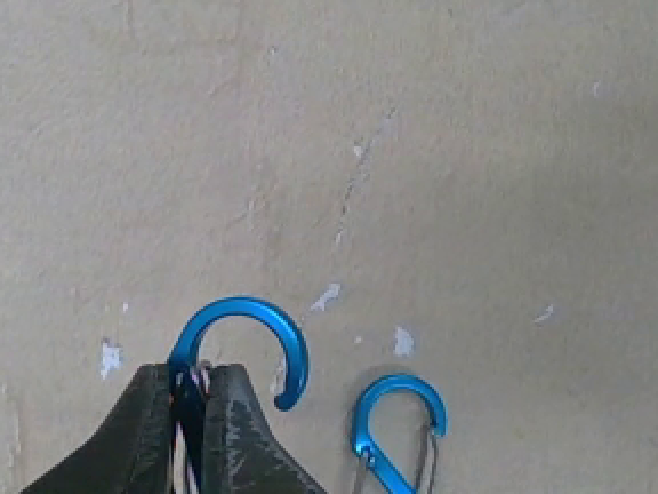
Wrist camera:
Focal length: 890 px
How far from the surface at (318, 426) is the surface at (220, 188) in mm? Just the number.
62

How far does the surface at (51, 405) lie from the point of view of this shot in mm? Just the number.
205

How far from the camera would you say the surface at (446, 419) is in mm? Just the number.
223

